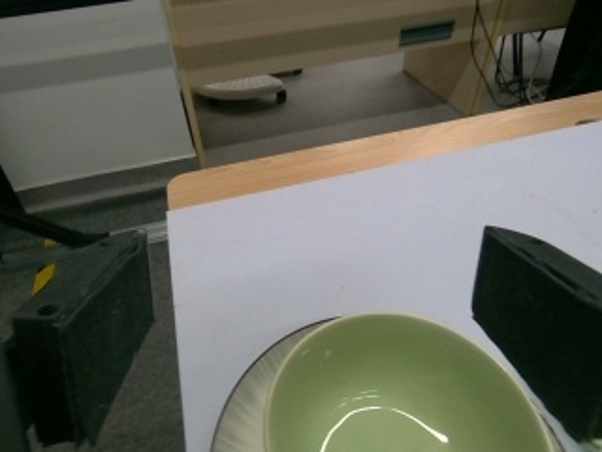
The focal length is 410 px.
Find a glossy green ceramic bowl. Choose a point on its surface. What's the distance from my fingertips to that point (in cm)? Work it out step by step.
Where the fingertips would meet: pixel (305, 253), depth: about 11.4 cm
Glossy green ceramic bowl: pixel (388, 385), depth: about 24.3 cm
Forward = object depth - fingertip depth = 24.3 - 11.4 = 12.9 cm
Right of the fingertips: about 6.0 cm
Down from the fingertips: about 8.7 cm
Straight-line distance = sqrt(forward^2 + right^2 + down^2) = sqrt(12.9^2 + 6.0^2 + 8.7^2) = 16.7 cm
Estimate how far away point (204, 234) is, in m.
0.388
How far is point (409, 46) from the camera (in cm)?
141.6
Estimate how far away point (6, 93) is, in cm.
115.1
